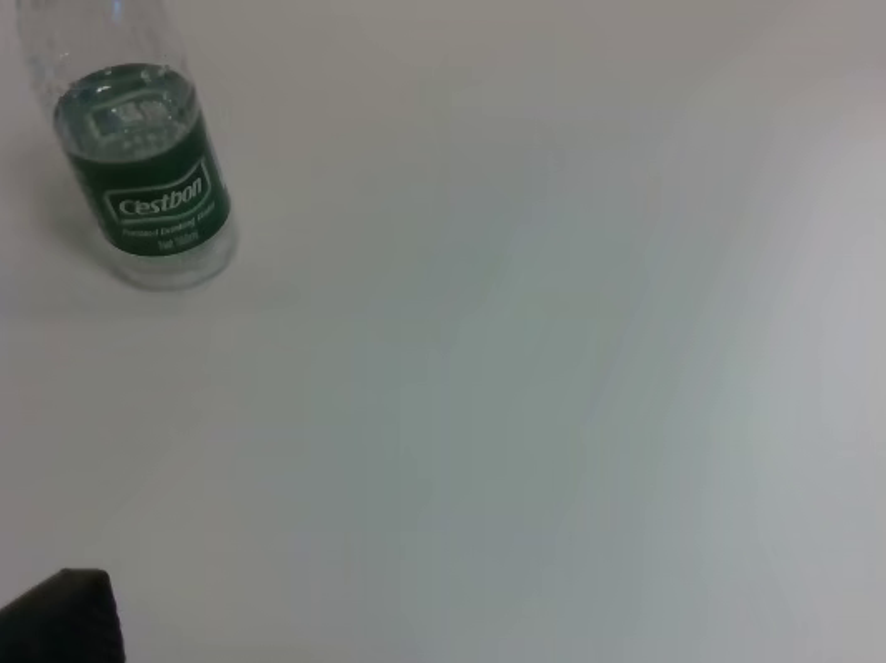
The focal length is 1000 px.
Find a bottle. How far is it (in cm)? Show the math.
Pixel: (108, 70)
Endpoints: (67, 155), (202, 112)
Size in the image = √((202 − 67)² + (155 − 112)²) = 142 px
Physical size ≈ 4.9 cm
Depth = focal length × physical size ÷ size in the image = 1000 × 4.9 ÷ 142 = 34.5 cm
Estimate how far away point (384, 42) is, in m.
0.536
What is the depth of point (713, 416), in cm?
39.7
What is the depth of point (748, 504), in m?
0.371
